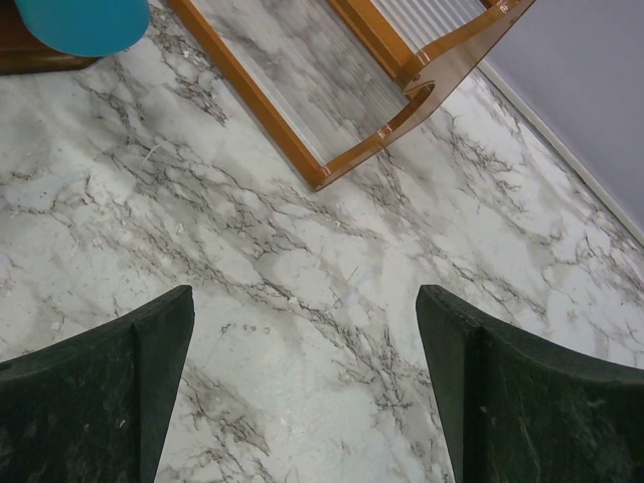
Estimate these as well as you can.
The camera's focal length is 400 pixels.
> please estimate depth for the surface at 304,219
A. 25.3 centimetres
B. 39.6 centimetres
B
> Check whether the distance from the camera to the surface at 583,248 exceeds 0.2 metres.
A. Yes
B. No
A
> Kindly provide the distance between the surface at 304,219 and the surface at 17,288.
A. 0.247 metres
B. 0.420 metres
A
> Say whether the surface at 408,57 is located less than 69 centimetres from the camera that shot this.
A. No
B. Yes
B
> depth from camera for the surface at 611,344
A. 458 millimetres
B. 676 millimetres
A
